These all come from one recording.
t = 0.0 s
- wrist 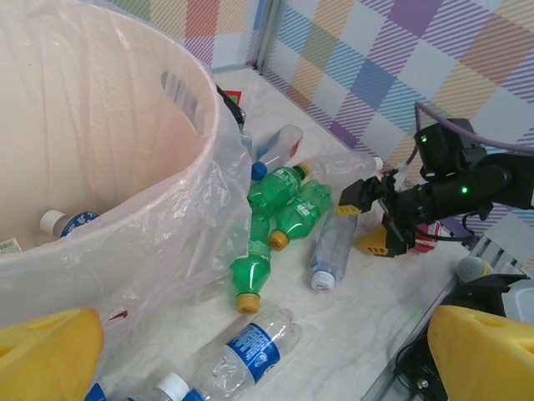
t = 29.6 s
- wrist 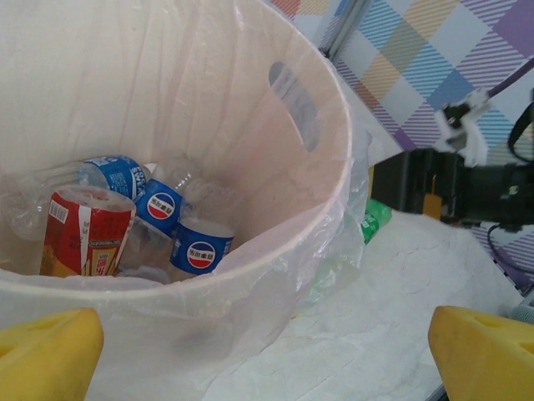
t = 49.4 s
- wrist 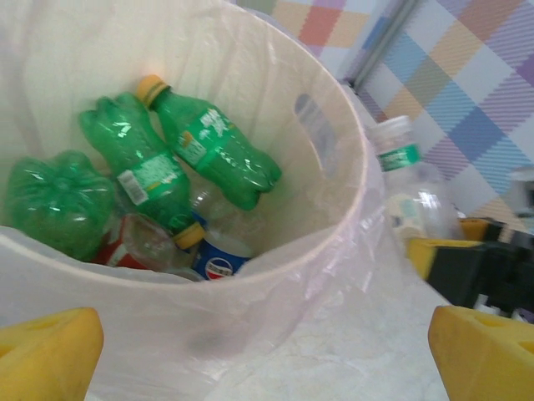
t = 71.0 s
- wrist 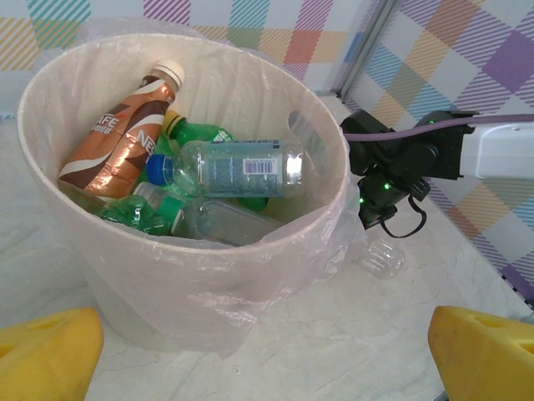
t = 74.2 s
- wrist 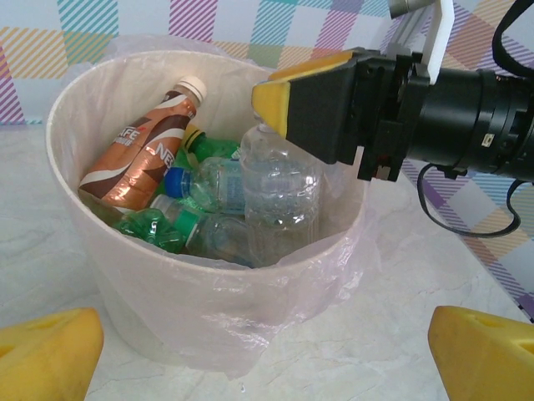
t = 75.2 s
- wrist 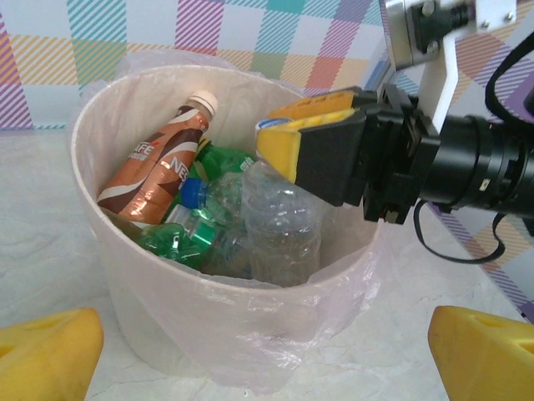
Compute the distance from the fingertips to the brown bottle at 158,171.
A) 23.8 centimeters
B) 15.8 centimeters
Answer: A)
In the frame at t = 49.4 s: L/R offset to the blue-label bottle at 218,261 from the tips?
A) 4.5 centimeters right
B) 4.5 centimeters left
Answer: B)
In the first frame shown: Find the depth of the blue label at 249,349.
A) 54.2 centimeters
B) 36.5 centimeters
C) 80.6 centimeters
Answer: B)
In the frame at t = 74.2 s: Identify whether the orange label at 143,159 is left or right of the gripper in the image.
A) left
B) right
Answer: A)
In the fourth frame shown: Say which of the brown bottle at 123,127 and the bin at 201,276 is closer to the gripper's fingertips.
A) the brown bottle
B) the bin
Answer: B)
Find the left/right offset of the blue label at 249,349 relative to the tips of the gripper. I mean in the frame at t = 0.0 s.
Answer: 1.5 centimeters left
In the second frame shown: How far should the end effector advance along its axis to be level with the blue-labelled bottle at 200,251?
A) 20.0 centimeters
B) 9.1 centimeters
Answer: A)
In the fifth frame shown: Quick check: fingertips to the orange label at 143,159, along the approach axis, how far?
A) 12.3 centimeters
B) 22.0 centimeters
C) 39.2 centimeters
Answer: B)
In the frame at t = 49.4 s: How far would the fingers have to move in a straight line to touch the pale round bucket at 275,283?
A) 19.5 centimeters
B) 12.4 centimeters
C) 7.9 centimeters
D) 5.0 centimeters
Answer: D)
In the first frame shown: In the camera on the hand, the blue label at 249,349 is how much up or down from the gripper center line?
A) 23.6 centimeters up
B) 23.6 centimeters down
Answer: B)
